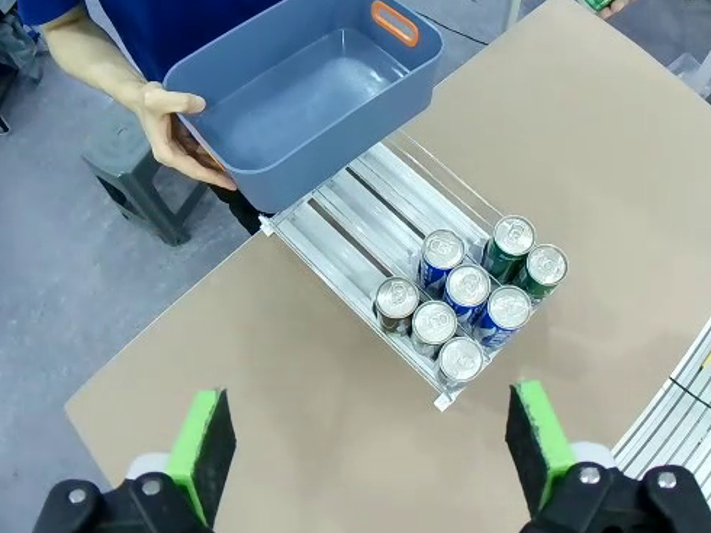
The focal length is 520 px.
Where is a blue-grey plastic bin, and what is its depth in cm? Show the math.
Position in the image: (318, 76)
Endpoints: (211, 151), (406, 10)
Size in pixels = sqrt((406 - 211)^2 + (151 - 10)^2) = 241 px
Physical size ≈ 28.7 cm
Depth = focal length * physical size / size in pixels = 520 * 28.7 / 241 = 61.9 cm
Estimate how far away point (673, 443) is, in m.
0.745
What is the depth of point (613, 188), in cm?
78.2
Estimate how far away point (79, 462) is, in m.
1.458
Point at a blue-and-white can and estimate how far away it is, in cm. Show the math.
Position in the image: (466, 282)
Endpoints: (456, 311), (478, 266)
Size in pixels = sqrt((478 - 456)^2 + (311 - 266)^2) = 50 px
Physical size ≈ 5.8 cm
Depth = focal length * physical size / size in pixels = 520 * 5.8 / 50 = 60.3 cm
